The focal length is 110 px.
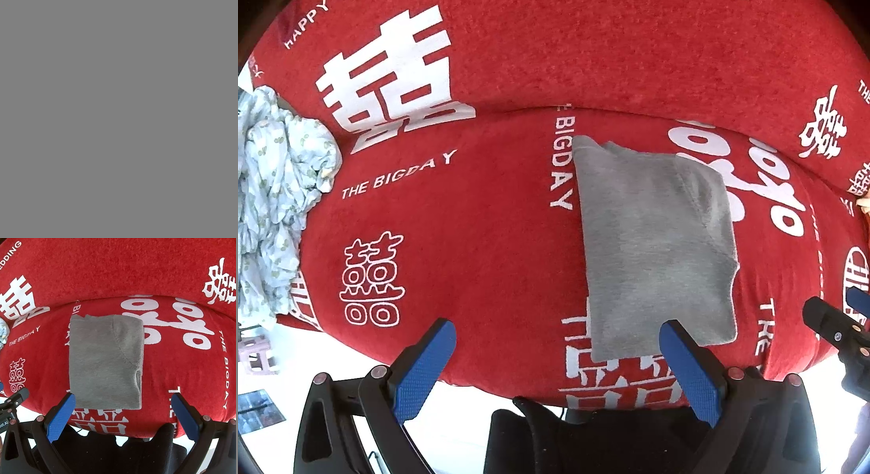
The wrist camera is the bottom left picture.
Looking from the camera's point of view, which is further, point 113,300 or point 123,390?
point 113,300

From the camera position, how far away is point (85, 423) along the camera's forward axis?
0.35 metres

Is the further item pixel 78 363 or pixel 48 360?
pixel 48 360

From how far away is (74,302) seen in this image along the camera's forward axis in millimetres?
460

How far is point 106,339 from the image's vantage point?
1.067ft

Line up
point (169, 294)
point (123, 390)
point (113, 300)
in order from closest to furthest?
point (123, 390) → point (169, 294) → point (113, 300)

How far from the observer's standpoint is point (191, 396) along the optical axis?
11.53 inches

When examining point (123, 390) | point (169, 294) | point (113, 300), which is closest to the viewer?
point (123, 390)

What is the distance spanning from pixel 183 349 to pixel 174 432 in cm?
28.9

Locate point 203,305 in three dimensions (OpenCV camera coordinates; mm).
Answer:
(367, -228, 351)

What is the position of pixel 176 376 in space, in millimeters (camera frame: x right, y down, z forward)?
(180, 63, 313)

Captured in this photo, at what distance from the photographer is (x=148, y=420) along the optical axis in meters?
0.31

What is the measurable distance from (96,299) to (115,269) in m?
0.19

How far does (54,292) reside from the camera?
13.47 inches

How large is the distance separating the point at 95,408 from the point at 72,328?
0.27m

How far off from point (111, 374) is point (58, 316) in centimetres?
38.5

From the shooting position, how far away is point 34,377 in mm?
408

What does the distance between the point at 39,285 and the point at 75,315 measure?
225 mm

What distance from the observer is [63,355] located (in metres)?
0.39

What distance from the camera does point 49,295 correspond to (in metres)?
0.35

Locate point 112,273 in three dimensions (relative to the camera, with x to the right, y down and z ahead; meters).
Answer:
(-0.019, -0.258, 0.285)

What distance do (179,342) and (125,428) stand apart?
1.114 feet

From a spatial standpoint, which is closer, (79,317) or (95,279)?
(95,279)
